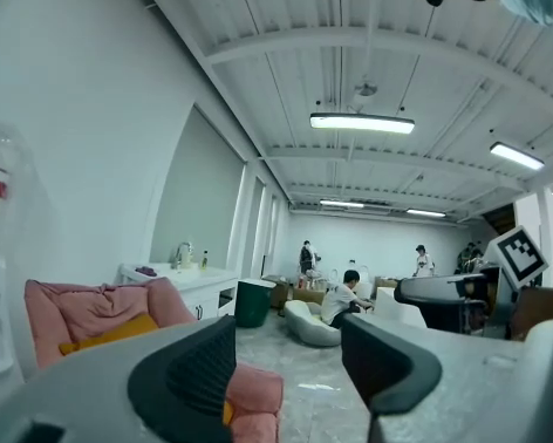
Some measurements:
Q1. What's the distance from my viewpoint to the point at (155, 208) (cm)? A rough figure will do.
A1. Approximately 134 centimetres.

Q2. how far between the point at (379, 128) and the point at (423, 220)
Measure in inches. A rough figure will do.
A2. Approximately 156 inches.

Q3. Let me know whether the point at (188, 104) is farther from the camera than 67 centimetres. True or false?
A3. True.

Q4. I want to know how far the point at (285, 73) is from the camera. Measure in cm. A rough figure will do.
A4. Approximately 162 centimetres.

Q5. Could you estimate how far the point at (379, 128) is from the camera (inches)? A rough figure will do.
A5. Approximately 67 inches.

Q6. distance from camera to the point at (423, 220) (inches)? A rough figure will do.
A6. Approximately 160 inches.

